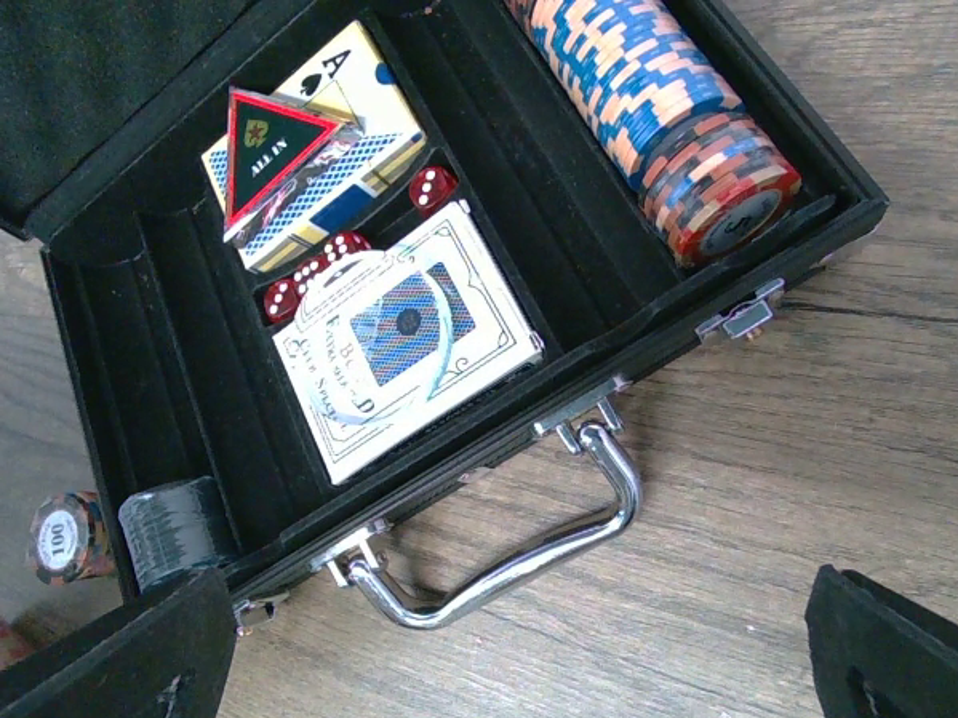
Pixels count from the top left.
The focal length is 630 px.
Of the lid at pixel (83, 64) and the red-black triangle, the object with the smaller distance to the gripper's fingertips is the red-black triangle.
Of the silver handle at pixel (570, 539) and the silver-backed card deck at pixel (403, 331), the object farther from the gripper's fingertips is the silver-backed card deck.
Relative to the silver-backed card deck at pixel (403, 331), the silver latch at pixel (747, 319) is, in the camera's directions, 103 mm right, 0 mm up and 39 mm back.
